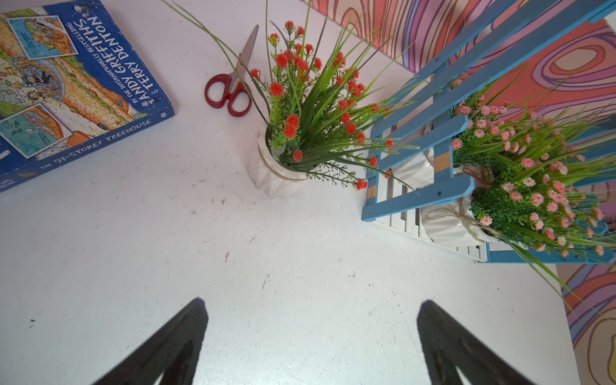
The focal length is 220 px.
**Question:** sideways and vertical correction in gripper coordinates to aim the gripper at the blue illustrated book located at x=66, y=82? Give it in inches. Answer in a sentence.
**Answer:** The gripper should go 9.8 inches to the left and 3.1 inches up.

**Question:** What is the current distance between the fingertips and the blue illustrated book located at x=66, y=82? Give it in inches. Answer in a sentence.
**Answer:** Right now, the blue illustrated book located at x=66, y=82 is 12.5 inches from the gripper tips.

